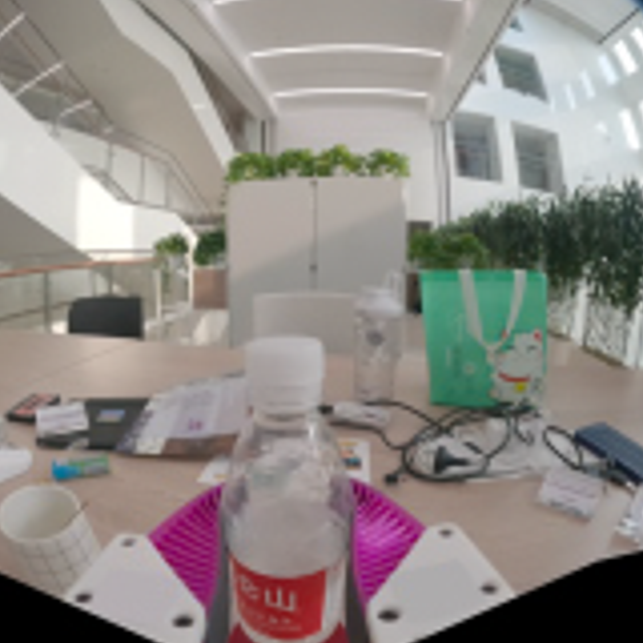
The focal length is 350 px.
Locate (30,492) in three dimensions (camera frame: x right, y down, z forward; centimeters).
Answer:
(-24.4, 14.2, 19.0)

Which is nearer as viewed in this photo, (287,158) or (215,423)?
(215,423)

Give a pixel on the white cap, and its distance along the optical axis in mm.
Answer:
[287, 371], 104 mm

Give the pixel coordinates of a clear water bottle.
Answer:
[283,500]

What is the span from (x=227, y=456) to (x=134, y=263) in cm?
470.0

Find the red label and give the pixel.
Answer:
(283, 620)

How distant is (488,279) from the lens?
21.58 inches

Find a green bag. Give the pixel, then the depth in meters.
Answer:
[480,331], 0.561 meters

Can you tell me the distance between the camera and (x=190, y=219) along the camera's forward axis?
599.9 cm

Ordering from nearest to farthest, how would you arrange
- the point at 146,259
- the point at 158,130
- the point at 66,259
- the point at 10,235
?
the point at 10,235 < the point at 66,259 < the point at 146,259 < the point at 158,130

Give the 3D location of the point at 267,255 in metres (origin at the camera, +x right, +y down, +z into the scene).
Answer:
(-0.449, -0.564, 2.907)

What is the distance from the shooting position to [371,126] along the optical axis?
734.3 cm

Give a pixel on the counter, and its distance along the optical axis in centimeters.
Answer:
[118, 500], 30.3 centimeters

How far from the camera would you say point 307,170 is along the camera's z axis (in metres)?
2.864

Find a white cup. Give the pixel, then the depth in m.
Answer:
(46,528), 0.192 m

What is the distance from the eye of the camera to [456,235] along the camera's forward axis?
2832 millimetres

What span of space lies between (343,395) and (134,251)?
15.434 ft

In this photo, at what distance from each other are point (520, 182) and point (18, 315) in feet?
27.543

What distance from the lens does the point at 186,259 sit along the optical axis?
123.73 inches

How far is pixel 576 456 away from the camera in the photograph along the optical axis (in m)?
0.398

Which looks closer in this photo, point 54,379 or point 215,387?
point 215,387

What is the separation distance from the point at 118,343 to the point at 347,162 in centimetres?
249.5

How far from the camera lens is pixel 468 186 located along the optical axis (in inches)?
258.95
